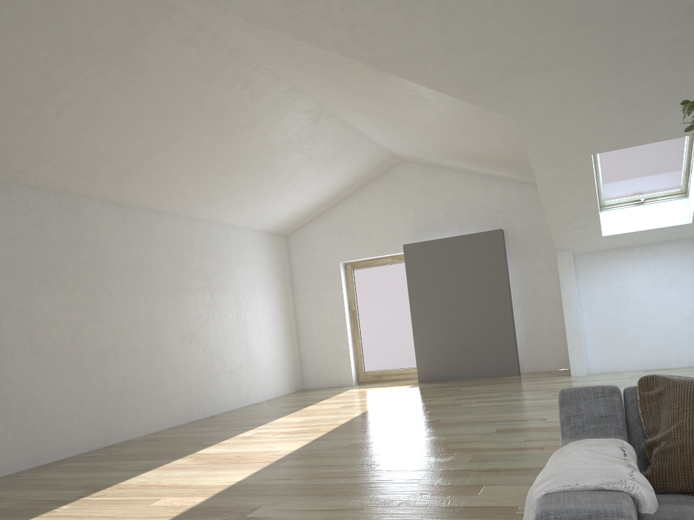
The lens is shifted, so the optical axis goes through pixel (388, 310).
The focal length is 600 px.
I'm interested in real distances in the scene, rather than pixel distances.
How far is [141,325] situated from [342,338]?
153 inches

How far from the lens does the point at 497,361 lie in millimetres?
9224

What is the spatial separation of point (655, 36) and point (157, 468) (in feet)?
17.5

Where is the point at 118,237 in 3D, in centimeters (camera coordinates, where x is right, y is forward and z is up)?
(-317, 708, 85)

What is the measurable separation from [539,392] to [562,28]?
154 inches

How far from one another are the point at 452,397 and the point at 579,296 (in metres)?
2.41

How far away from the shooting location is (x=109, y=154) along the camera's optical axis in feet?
20.2

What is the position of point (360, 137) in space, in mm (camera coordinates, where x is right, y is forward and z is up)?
(-393, 8524, 2441)

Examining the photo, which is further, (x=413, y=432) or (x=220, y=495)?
(x=413, y=432)

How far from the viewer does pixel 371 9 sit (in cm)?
458

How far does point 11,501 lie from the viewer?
4399mm

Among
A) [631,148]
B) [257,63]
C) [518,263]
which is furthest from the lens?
[518,263]

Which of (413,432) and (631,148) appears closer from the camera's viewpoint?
(413,432)

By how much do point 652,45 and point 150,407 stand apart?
6.45 metres

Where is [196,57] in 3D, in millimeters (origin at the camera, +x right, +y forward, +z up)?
(-1741, 5443, 2288)

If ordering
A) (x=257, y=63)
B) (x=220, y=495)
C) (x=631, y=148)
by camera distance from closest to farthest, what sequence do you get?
(x=220, y=495), (x=257, y=63), (x=631, y=148)

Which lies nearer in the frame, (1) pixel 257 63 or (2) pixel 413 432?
(2) pixel 413 432

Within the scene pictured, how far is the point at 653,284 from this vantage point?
7.95 meters

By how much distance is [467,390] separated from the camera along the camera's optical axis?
313 inches

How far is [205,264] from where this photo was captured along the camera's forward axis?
8.55 m

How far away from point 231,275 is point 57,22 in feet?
16.2

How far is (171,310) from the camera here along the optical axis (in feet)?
25.5

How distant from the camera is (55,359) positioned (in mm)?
6096
